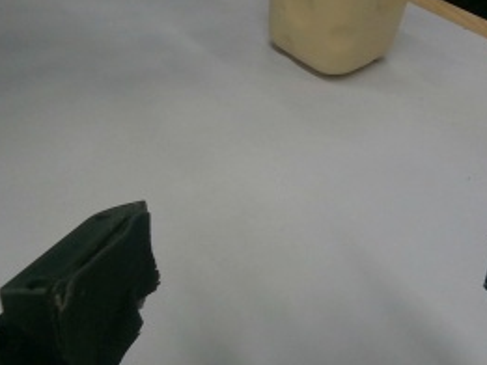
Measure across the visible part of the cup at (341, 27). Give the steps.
Actual span ≈ 9.8 cm
Edge pixels: (269, 27), (398, 27)
Apparent span = 398 − 269 = 129 px
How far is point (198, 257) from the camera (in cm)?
19.2
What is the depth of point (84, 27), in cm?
32.4
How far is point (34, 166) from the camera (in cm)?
22.0
